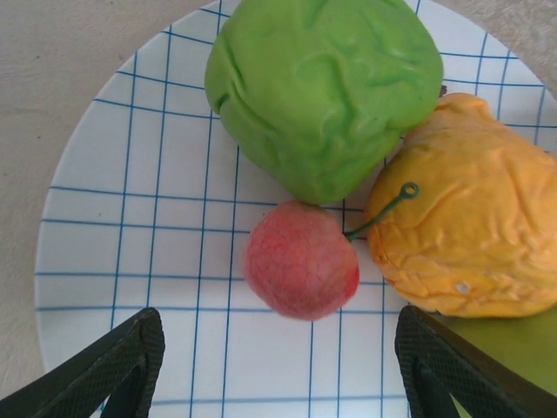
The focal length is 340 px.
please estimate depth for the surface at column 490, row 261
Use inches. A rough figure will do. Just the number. 4
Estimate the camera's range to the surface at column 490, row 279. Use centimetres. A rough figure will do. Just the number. 10
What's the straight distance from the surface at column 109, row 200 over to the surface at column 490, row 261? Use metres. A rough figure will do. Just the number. 0.13
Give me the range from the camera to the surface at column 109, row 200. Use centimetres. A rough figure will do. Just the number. 13
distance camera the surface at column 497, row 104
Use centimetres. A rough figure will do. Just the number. 17
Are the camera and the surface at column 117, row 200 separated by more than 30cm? Nope.
